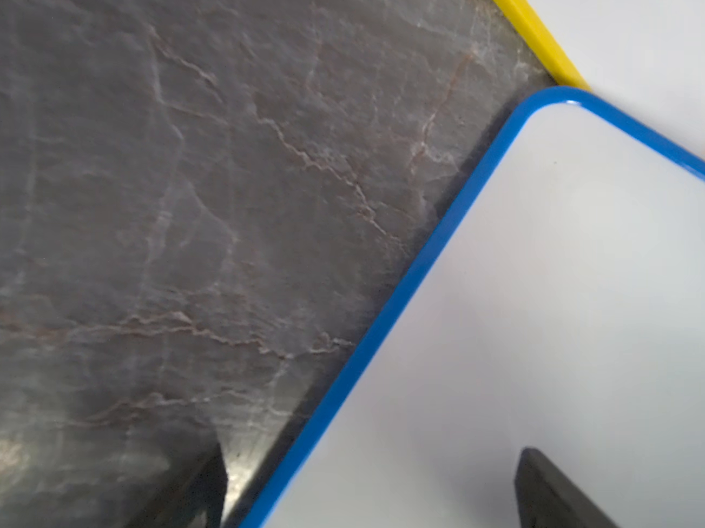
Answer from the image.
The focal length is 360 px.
> How far off is the point at (629, 30) from whoever took this picture? Answer in millimeters. A rough figure will do. Don't use digits.
One hundred thirty-seven millimetres.
> What's the distance from my viewpoint to the table at (61, 227)? Answer in millimeters. A rough figure will do. Don't use digits.
Seventy-eight millimetres.
> Tell me how far into the scene the point at (144, 85) sits, measured from the camera. Answer in millimeters. A rough figure will do. Don't use digits.
Eighty-one millimetres.
> What's the z-distance of the point at (292, 209) from the camera? Answer in millimeters. A rough figure will do. Don't use digits.
Ninety-eight millimetres.
> Work out which of the point at (480, 139) and the point at (557, 481) is closer to the camera.
The point at (557, 481).
